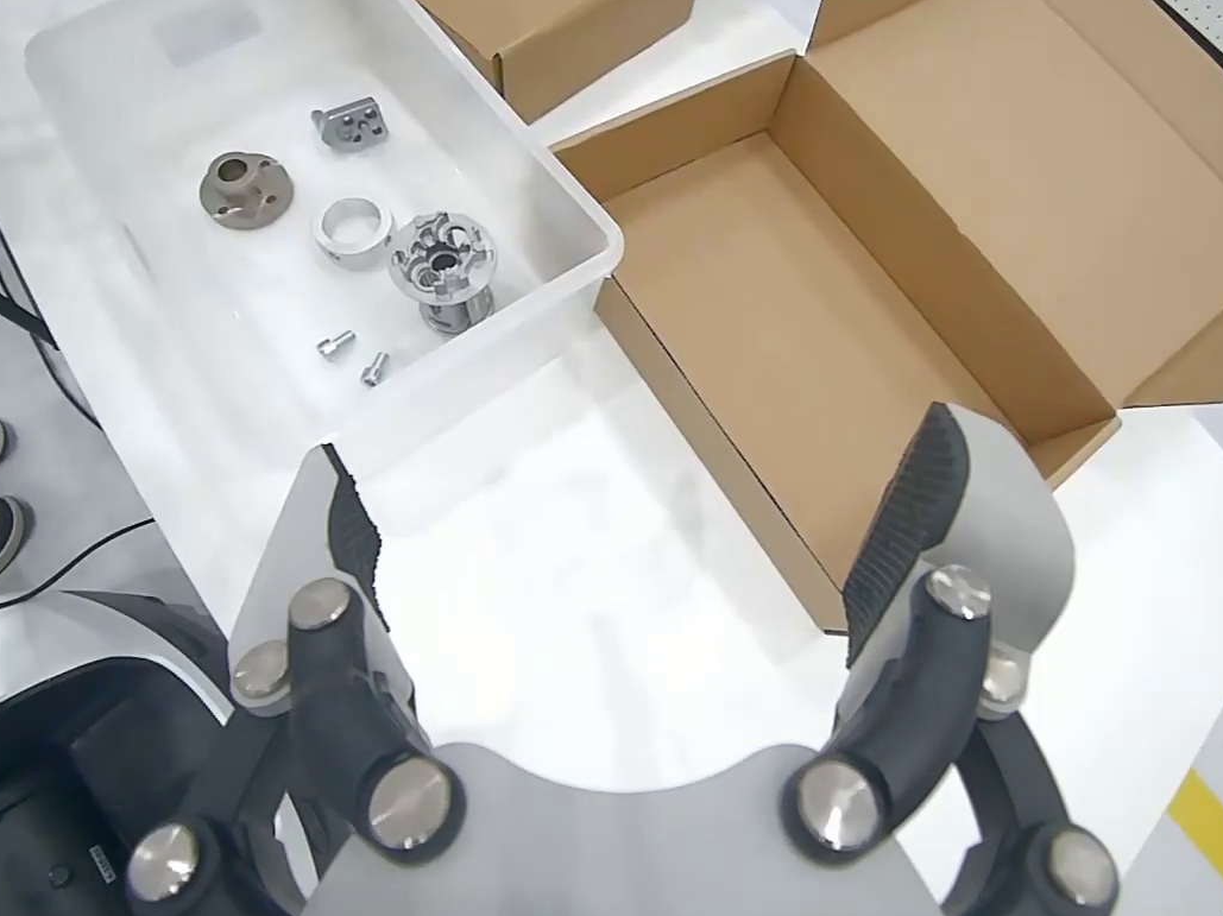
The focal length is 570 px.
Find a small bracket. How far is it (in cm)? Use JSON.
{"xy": [352, 122], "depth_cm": 37.7}
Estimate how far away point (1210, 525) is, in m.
0.378
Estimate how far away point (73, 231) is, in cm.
33.8
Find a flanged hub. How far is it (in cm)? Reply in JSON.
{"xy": [246, 195], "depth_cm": 34.8}
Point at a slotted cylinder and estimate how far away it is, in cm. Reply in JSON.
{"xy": [445, 267], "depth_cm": 31.2}
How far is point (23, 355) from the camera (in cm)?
89.0
